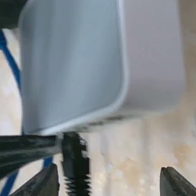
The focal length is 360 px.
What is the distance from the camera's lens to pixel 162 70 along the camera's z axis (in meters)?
0.108

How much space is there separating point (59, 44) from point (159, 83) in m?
0.055

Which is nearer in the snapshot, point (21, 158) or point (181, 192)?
point (181, 192)

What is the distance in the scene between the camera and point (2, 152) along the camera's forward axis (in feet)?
0.518

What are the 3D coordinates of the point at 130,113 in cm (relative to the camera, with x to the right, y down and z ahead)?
(1.0, 0.5, 11.4)

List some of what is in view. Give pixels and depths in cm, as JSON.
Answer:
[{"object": "black plug", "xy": [75, 162], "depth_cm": 15.6}]

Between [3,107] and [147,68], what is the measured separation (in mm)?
285

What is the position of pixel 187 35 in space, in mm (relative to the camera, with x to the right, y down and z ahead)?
(39, -27, 157)

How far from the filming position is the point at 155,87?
10.7 centimetres

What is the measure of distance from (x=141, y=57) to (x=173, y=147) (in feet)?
0.284

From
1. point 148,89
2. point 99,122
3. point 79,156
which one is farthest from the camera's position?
point 79,156

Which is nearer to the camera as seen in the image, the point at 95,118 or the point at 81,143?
the point at 95,118

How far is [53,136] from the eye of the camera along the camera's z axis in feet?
0.558

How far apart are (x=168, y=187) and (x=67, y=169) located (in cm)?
5.3

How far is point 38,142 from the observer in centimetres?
16.6

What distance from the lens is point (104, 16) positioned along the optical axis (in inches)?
4.61

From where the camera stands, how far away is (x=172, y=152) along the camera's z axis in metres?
0.183

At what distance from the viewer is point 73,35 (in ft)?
0.448
